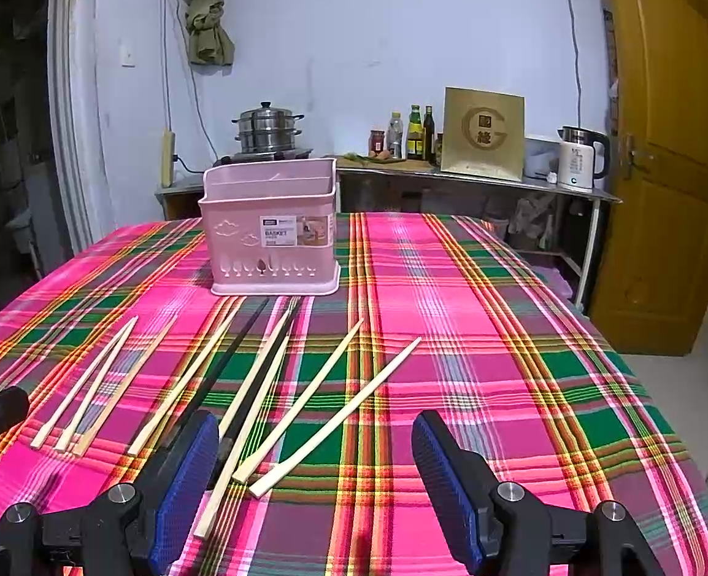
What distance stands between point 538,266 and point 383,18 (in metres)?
1.332

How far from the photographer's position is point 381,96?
158.2 centimetres

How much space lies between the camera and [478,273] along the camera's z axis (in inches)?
18.37

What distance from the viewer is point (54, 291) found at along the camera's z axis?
0.432 metres

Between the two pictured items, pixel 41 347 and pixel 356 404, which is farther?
pixel 41 347

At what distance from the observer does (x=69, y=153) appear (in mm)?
1022

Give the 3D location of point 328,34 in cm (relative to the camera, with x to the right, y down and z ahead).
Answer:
(-8.2, -119.8, 148.3)

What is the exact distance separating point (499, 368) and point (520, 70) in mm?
1704

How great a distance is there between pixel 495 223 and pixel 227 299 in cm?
145.5

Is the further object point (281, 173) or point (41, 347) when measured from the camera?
point (281, 173)

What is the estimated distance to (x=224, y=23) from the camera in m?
1.480

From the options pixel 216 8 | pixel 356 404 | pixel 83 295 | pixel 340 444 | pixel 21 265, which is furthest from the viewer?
pixel 21 265

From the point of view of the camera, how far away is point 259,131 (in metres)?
1.407

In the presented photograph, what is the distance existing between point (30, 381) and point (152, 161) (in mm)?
1331

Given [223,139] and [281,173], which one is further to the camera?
[223,139]

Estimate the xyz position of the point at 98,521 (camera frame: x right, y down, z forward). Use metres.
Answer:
(-0.051, 0.047, 0.052)

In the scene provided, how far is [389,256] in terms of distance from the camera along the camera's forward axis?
0.520m

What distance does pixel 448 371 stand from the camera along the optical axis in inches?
11.26

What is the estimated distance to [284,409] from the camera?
0.248 m

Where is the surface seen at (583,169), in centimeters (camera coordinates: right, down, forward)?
(84.5, -44.6, 114.7)

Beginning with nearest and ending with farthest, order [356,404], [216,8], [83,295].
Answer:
[356,404] < [83,295] < [216,8]

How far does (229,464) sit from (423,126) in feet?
5.405
